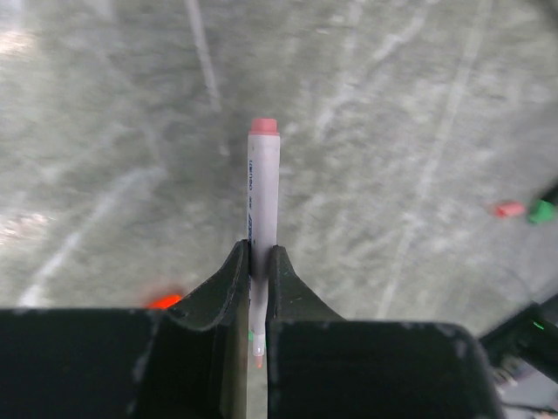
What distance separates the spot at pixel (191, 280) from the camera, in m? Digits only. 0.203
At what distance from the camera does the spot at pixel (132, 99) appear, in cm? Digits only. 15.5
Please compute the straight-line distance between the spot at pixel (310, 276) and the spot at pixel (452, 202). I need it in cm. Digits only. 14.4
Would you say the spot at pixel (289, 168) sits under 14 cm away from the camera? No.
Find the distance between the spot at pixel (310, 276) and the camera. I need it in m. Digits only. 0.246
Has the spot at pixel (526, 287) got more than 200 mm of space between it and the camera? Yes.
